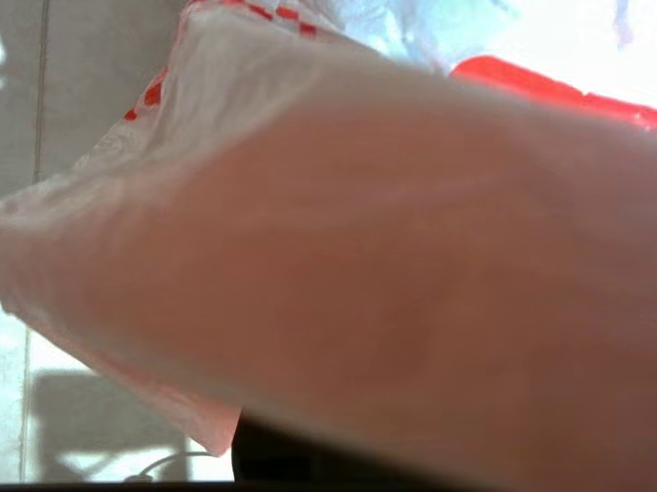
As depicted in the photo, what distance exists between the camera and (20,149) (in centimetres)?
30.2

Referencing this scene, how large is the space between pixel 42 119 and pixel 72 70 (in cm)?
4.0

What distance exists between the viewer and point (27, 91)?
11.42 inches

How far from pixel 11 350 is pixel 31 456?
120 millimetres

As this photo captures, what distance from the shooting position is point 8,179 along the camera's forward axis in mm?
306

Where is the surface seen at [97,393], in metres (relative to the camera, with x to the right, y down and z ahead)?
(-0.212, 0.136, 0.400)

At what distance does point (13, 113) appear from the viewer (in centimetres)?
29.2

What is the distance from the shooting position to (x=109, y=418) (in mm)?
416

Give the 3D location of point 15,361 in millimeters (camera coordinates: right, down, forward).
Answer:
(-261, 97, 360)

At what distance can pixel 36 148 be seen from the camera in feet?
1.00

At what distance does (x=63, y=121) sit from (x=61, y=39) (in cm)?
5.3

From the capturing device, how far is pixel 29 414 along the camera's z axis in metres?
0.38

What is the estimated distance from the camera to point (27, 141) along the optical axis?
0.30 metres

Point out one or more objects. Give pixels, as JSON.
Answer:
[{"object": "new bag", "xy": [351, 239]}]
